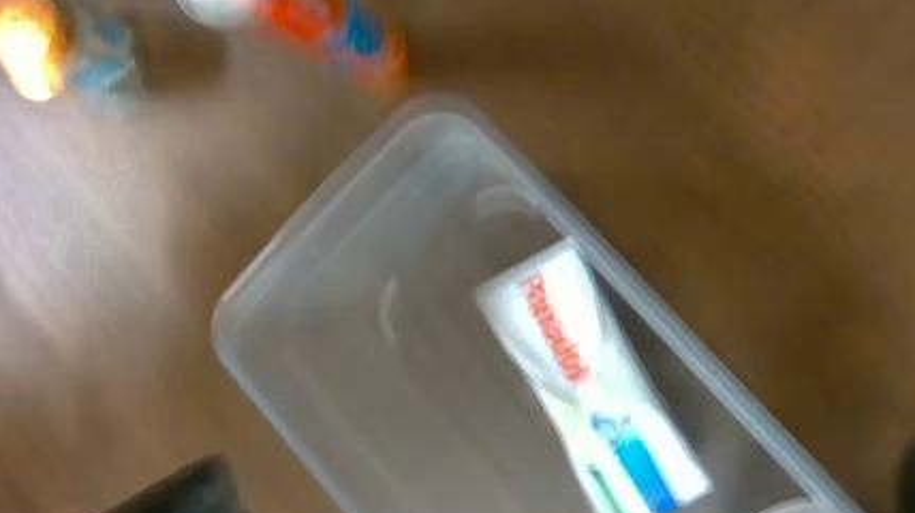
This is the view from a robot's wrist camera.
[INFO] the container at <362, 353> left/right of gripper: left
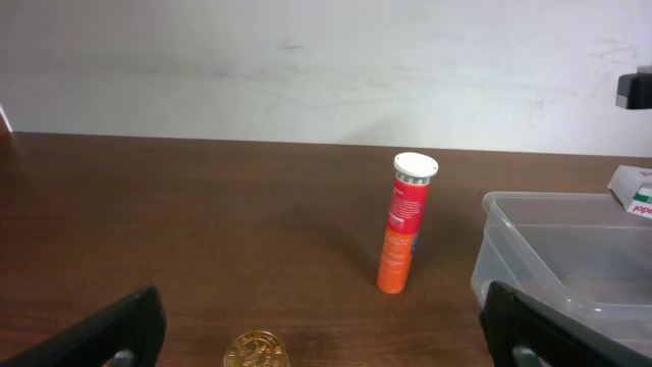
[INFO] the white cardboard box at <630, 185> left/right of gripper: right
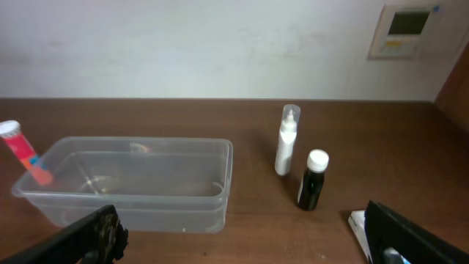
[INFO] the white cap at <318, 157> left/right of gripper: right
